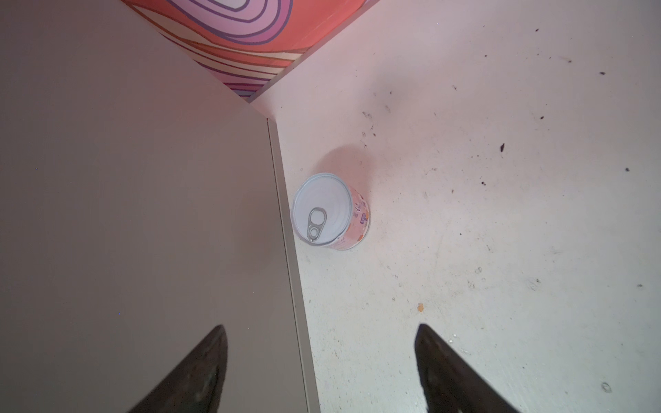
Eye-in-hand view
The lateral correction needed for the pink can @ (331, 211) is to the right.
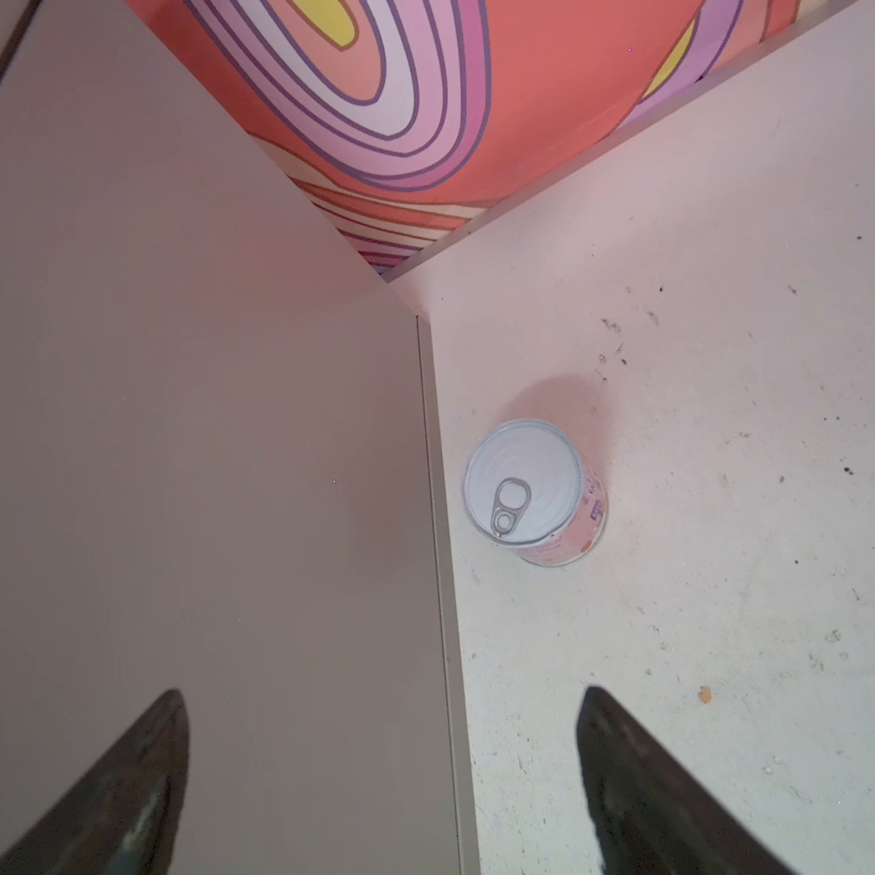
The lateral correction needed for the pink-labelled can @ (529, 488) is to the right.
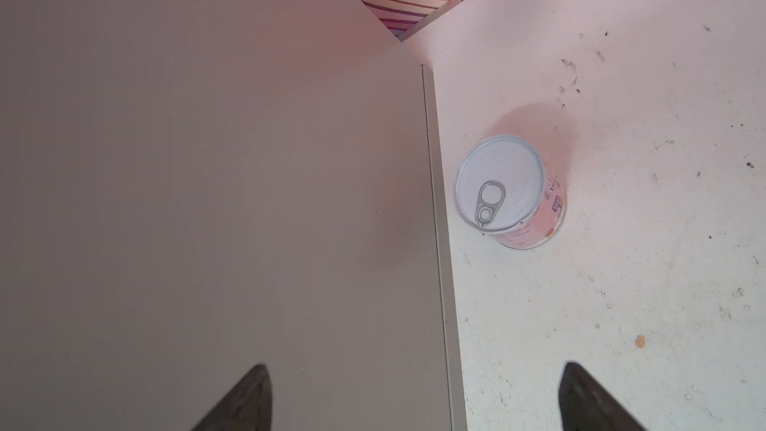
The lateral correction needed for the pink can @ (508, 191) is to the right.
